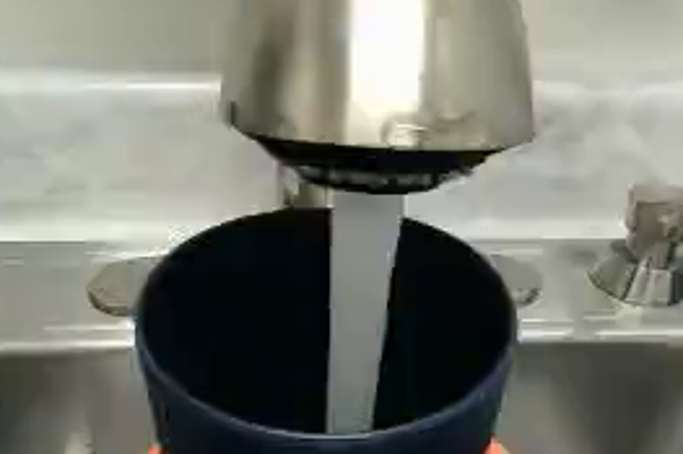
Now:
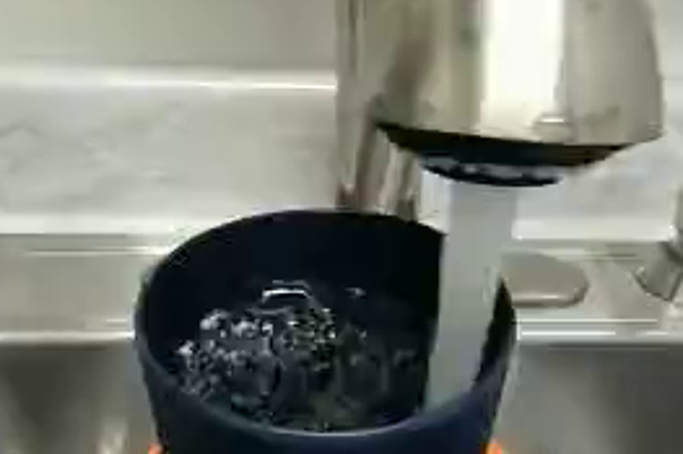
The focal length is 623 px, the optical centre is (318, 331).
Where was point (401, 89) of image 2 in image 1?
[260, 96]
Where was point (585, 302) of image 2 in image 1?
[541, 301]
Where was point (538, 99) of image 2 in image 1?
[395, 104]
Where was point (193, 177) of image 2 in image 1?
[144, 181]
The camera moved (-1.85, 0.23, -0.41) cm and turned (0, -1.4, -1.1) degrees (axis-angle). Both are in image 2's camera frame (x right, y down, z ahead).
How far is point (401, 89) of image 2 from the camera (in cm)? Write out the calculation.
Same point in image 1: (260, 96)
Lens distortion: small
Corrected for the turn = (260, 96) rotated by (0, 1.4, 1.1) degrees = (280, 96)
Disparity in x = 280 - 401 = -121 px
Pixels from centre = 280 - 318 = -38 px
Depth = (focal length * move right - pixels from centre * move ahead) / disparity = (623 * (-1.85) - (-38) * (-0.41)) / (-121) = (-1152.55 - 15.58) / (-121) = -1168.13 / (-121) = 9.7 cm
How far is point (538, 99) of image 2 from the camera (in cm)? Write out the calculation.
Same point in image 1: (395, 104)
Lens distortion: small
Corrected for the turn = (395, 104) rotated by (0, 1.4, 1.1) degrees = (415, 105)
Disparity in x = 415 - 538 = -123 px
Pixels from centre = 415 - 318 = 97 px
Depth = (focal length * move right - pixels from centre * move ahead) / disparity = (623 * (-1.85) - 97 * (-0.41)) / (-123) = (-1152.55 - (-39.77)) / (-123) = -1112.78 / (-123) = 9.0 cm
